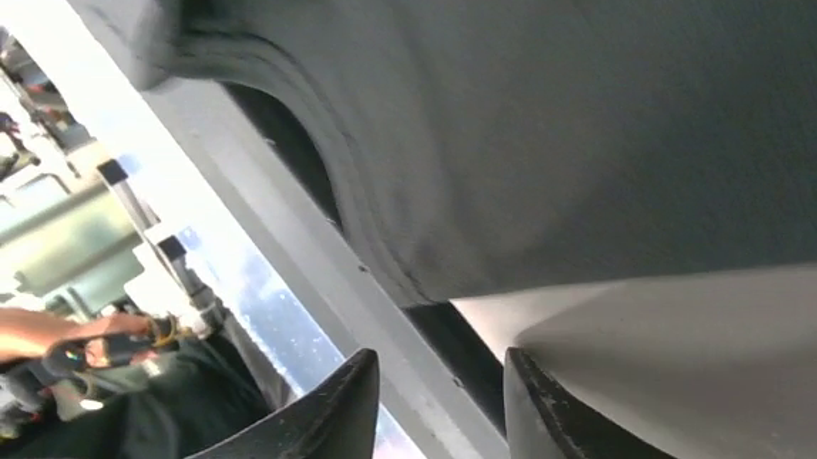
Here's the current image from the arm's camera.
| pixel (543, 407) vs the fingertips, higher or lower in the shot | Lower. |
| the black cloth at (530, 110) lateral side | Right. |
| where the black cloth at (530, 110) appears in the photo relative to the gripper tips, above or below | Above. |
